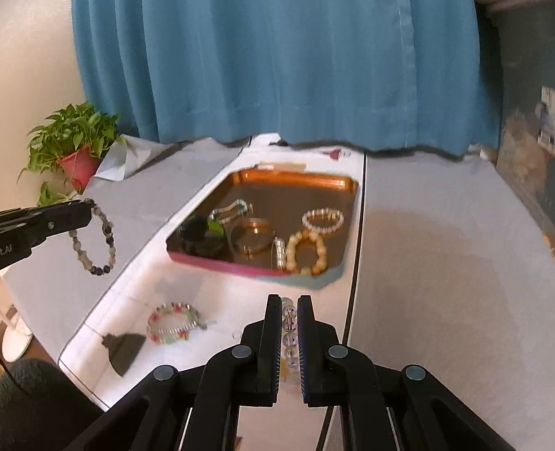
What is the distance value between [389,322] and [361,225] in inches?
6.43

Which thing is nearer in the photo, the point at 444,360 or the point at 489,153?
the point at 444,360

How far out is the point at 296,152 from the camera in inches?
24.13

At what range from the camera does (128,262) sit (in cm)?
34.6

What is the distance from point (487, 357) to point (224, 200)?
0.465 metres

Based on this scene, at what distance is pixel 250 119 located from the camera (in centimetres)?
66.3

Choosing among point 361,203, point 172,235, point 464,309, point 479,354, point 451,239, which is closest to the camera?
point 479,354

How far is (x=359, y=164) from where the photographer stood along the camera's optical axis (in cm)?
51.6

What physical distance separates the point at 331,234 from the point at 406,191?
0.189 metres

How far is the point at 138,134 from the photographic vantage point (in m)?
0.749

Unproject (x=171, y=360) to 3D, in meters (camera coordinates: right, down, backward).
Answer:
(-0.107, 0.133, -0.211)

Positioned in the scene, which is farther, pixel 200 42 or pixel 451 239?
pixel 200 42

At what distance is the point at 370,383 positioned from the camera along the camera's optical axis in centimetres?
5.8

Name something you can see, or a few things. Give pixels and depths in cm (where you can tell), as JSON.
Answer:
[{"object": "clear crystal-bead bracelet", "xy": [289, 327]}, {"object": "multicoloured bead bracelet", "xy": [172, 322]}, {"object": "white cloth-covered bench", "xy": [450, 286], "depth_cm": 23.4}, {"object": "cream bead bracelet", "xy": [307, 252]}, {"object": "gold bangle", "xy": [256, 235]}]

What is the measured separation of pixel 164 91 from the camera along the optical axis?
632mm

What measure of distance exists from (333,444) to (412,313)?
150 mm

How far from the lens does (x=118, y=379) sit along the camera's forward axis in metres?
0.190

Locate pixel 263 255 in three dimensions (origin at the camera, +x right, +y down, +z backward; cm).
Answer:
(-1.9, 3.8, -32.4)
